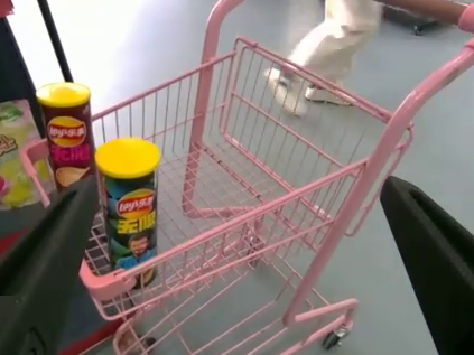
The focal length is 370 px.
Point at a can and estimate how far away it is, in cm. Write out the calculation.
Position in the image: (62, 96)
Edges: (47, 138), (91, 129)
Size in the image = √((91 - 47)² + (138 - 129)²) = 45 px
Actual size ≈ 6.1 cm
Depth = focal length × actual size / size in the image = 370 × 6.1 / 45 = 50.2 cm
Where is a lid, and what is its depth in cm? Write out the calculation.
Position in the image: (127, 156)
Edges: (95, 158), (160, 158)
Size in the image = 160 - 95 = 65 px
Actual size ≈ 6.6 cm
Depth = focal length × actual size / size in the image = 370 × 6.6 / 65 = 37.6 cm
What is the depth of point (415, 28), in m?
2.490
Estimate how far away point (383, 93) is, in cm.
206.0
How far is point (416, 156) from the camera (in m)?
1.656
